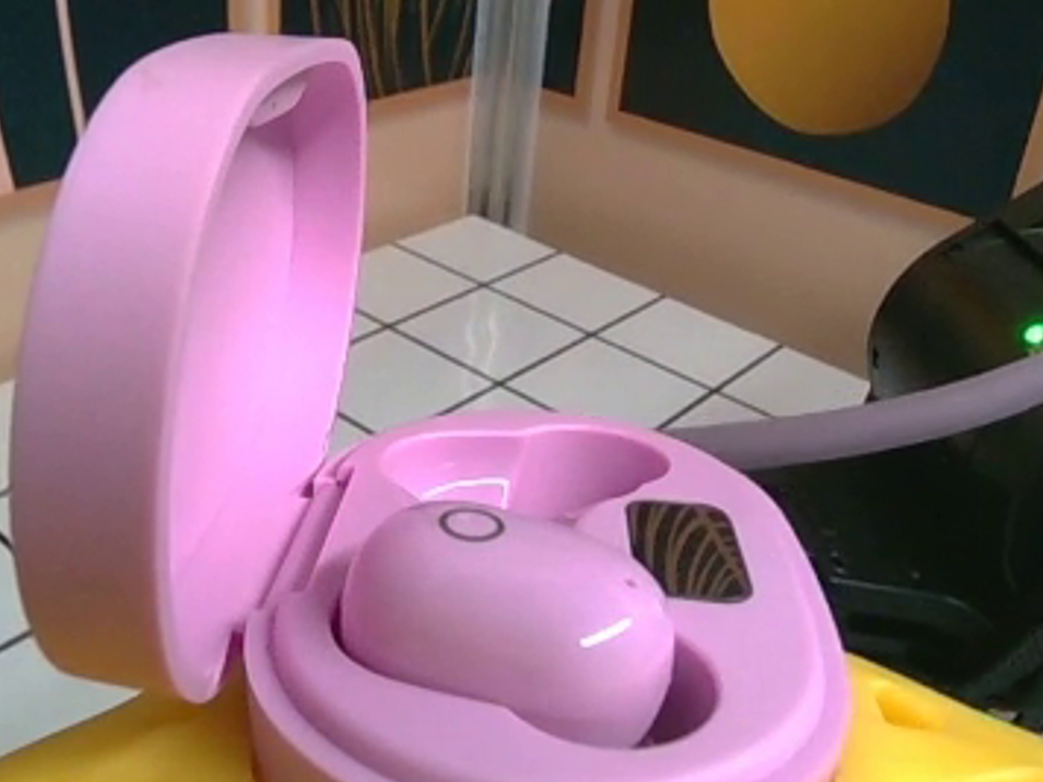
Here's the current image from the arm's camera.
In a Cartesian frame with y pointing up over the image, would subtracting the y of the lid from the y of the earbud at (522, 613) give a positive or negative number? Negative
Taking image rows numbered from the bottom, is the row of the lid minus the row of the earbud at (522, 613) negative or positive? Positive
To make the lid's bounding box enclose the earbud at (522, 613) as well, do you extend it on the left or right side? Right
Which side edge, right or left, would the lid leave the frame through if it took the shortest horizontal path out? Left
